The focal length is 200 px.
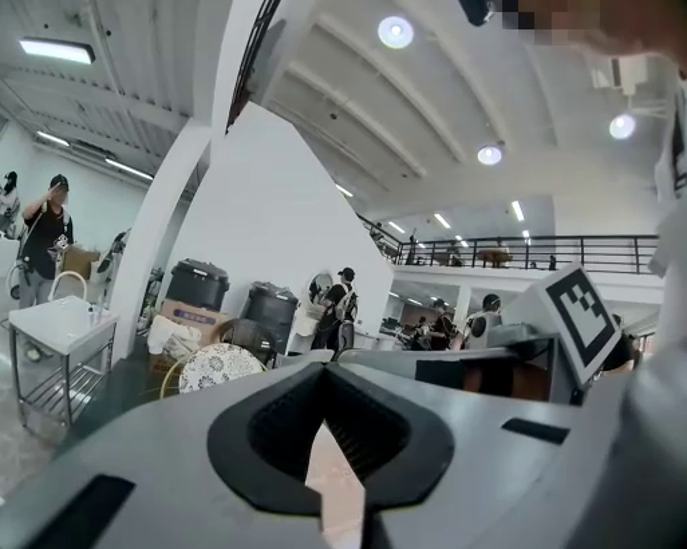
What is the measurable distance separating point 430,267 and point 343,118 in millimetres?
4812

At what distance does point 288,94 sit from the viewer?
13.595 ft

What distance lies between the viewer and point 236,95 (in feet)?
6.270

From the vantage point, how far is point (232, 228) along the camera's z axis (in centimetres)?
225.9

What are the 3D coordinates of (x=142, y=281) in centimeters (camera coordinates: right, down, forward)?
(-158.9, 7.6, 116.2)

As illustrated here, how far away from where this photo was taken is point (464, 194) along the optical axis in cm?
552.4

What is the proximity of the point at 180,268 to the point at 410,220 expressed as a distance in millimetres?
8120

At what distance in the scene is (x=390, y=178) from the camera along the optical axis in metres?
7.027

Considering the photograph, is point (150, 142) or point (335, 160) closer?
point (150, 142)

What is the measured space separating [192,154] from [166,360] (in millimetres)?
1791

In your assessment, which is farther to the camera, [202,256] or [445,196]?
[445,196]

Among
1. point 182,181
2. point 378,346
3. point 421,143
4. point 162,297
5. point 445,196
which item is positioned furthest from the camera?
point 445,196

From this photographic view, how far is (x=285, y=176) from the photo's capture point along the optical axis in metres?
2.645

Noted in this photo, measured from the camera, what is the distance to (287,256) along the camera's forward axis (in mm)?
2736

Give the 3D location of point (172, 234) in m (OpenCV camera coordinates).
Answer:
(-3.642, -0.834, 3.385)

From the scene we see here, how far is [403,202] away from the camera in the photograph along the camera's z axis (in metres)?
7.226

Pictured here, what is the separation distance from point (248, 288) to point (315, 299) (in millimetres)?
986

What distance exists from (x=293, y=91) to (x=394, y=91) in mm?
2560

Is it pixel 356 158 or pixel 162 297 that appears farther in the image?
pixel 356 158

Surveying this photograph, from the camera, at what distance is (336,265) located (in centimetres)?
328.6

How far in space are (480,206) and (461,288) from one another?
2628 mm

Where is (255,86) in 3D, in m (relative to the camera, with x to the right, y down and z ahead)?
(-1.375, -3.143, 2.386)

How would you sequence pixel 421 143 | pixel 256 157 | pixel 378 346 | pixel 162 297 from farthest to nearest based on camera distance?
pixel 421 143 → pixel 378 346 → pixel 256 157 → pixel 162 297
